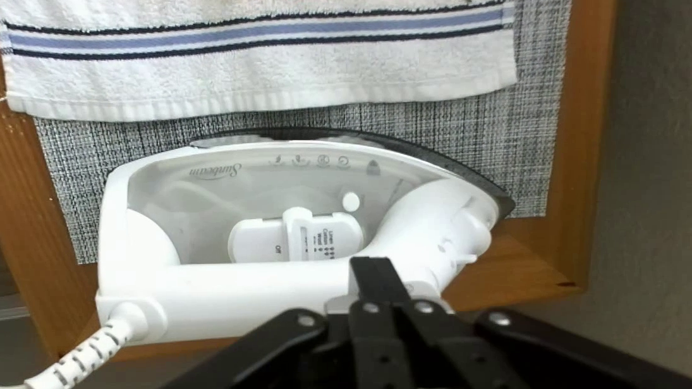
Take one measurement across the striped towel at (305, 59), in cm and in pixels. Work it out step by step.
Physical span ~ 29.8 cm
Opposite edges: (3, 59), (514, 59)
Span in pixels = 514 - 3 = 511 px
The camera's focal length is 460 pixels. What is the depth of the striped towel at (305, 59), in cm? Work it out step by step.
Distance = focal length * physical span / span in pixels = 460 * 29.8 / 511 = 26.8 cm
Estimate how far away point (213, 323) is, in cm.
20.0
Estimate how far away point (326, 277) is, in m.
0.201
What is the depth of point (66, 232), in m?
0.321
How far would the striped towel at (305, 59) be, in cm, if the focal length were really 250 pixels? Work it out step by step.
Distance = focal length * physical span / span in pixels = 250 * 29.8 / 511 = 14.6 cm
